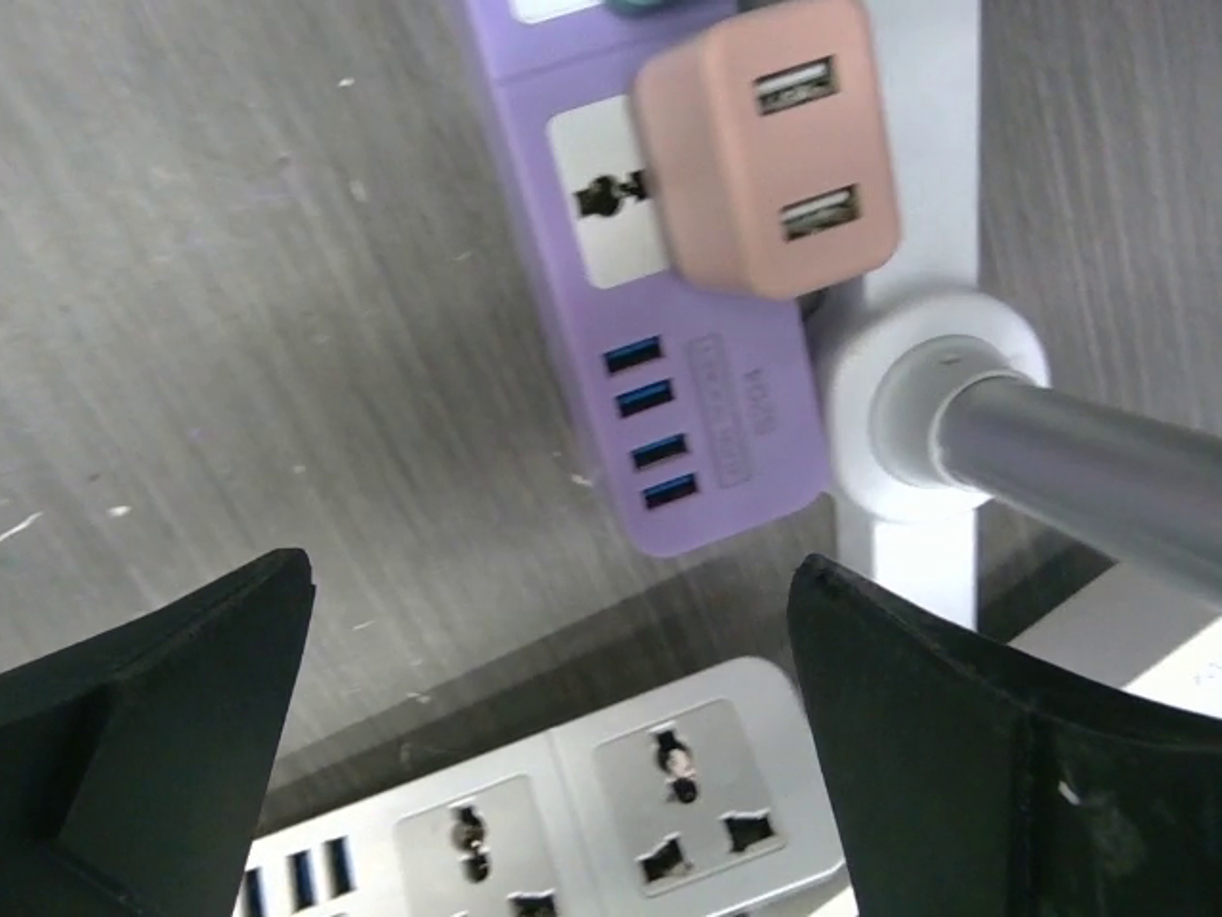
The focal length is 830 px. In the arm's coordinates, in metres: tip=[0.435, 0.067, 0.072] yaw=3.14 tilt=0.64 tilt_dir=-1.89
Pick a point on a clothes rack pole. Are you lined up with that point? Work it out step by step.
Clothes rack pole: pixel (1135, 478)
Where the gripper would land if lowered straight down: (495, 484)
Gap right in the picture ~ 0.087 m
Gap up in the picture ~ 0.021 m
Picture right, in the arm's axes = (cos(yaw), sin(yaw)) = (cos(3.14), sin(3.14)) = (-1.000, 0.002)
Picture up, in the arm's axes = (-sin(yaw), cos(yaw)) = (-0.002, -1.000)
Move = gap right * picture right + gap up * picture up = 0.087 * (-1.000, 0.002) + 0.021 * (-0.002, -1.000) = (-0.087, -0.021) m
Goal = tip + move = (0.435, 0.067) + (-0.087, -0.021) = (0.348, 0.046) m
Distance to move = sqrt((-0.087)**2 + (-0.021)**2) = 0.089 m
Lined up (within 0.02 m)? 0.089 >= 0.02, so no
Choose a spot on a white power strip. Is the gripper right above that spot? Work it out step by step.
White power strip: pixel (581, 822)
Where the gripper would land if lowered straight down: (495, 484)
Gap right in the picture ~ 0.011 m
Gap up in the picture ~ -0.067 m
Picture right, in the arm's axes = (cos(yaw), sin(yaw)) = (cos(3.14), sin(3.14)) = (-1.000, 0.002)
Picture up, in the arm's axes = (-sin(yaw), cos(yaw)) = (-0.002, -1.000)
Move = gap right * picture right + gap up * picture up = 0.011 * (-1.000, 0.002) + (-0.067) * (-0.002, -1.000) = (-0.011, 0.067) m
Goal = tip + move = (0.435, 0.067) + (-0.011, 0.067) = (0.424, 0.134) m
Distance to move = sqrt((-0.011)**2 + 0.067**2) = 0.068 m
Lined up (within 0.02 m)? 0.068 >= 0.02, so no
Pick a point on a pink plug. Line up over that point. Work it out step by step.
Pink plug: pixel (766, 169)
Where the gripper would land if lowered straight down: (495, 484)
Gap right in the picture ~ 0.028 m
Gap up in the picture ~ 0.067 m
Picture right, in the arm's axes = (cos(yaw), sin(yaw)) = (cos(3.14), sin(3.14)) = (-1.000, 0.002)
Picture up, in the arm's axes = (-sin(yaw), cos(yaw)) = (-0.002, -1.000)
Move = gap right * picture right + gap up * picture up = 0.028 * (-1.000, 0.002) + 0.067 * (-0.002, -1.000) = (-0.028, -0.067) m
Goal = tip + move = (0.435, 0.067) + (-0.028, -0.067) = (0.407, 0.000) m
Distance to move = sqrt((-0.028)**2 + (-0.067)**2) = 0.073 m
Lined up before the move (within 0.02 m)? 0.073 >= 0.02, so no
